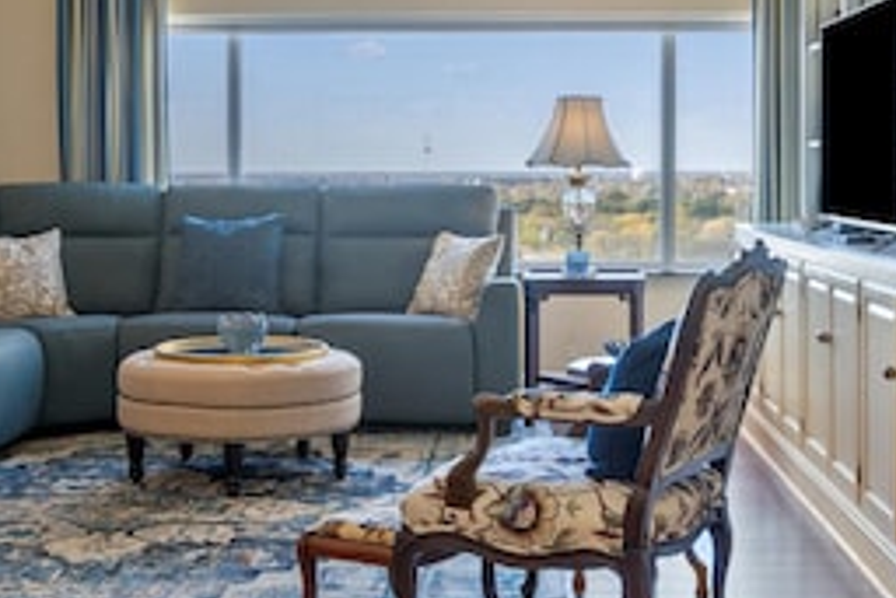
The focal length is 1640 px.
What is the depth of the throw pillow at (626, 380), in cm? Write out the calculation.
Endpoints: (661, 323), (617, 482)
Real span ≈ 39.2 cm
Span in pixels = sqrt((661 - 617)^2 + (482 - 323)^2) = 165 px
Distance = focal length * real span / span in pixels = 1640 * 39.2 / 165 = 389.6 cm
